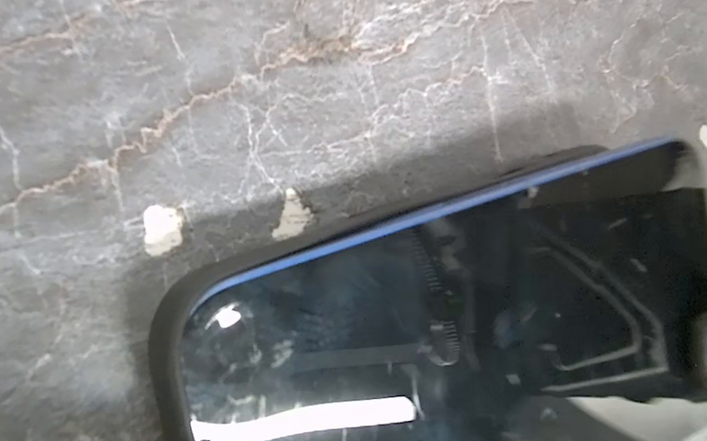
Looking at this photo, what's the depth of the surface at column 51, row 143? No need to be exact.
Roughly 88 millimeters
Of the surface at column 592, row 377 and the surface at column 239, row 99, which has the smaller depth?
The surface at column 239, row 99
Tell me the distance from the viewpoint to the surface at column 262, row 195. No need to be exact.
Roughly 115 millimeters
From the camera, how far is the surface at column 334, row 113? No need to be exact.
Roughly 129 millimeters
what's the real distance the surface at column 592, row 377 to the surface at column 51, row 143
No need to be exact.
Roughly 134 millimeters
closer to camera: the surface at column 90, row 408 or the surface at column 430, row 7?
The surface at column 90, row 408
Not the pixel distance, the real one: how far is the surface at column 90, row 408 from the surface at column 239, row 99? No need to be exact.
Roughly 63 millimeters
